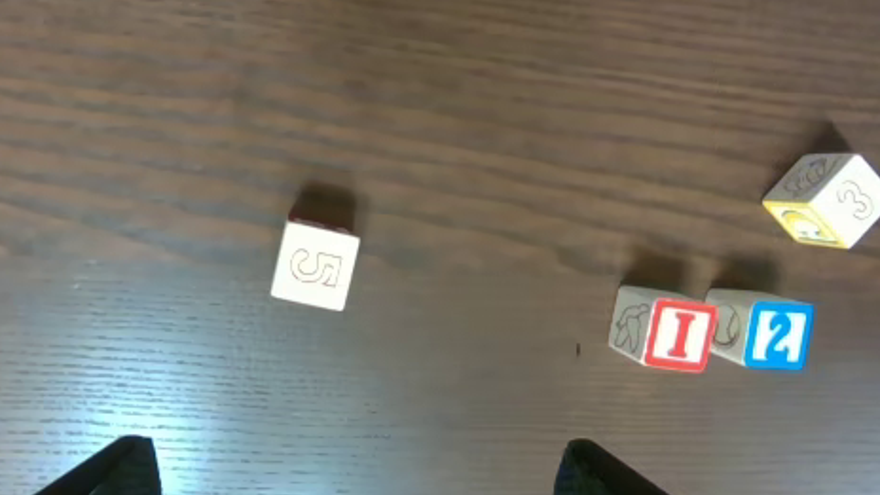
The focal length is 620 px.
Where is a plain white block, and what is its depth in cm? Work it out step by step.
Location: (319, 251)
Edge pixels: (306, 304), (323, 229)
Apparent span = √((323 - 306)² + (304 - 229)²) = 77 px
True span ≈ 3.1 cm
Depth = focal length · true span / apparent span = 620 · 3.1 / 77 = 25.0 cm
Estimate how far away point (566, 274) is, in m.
0.284
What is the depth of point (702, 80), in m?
0.279
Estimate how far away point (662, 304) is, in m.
0.257
